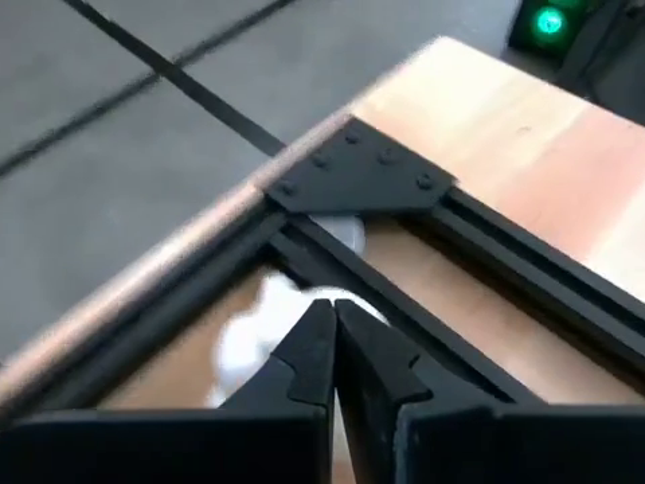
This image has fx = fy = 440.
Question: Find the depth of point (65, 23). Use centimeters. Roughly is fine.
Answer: 184

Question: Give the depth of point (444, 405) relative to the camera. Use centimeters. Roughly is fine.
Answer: 6

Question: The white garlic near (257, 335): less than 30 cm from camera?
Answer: yes

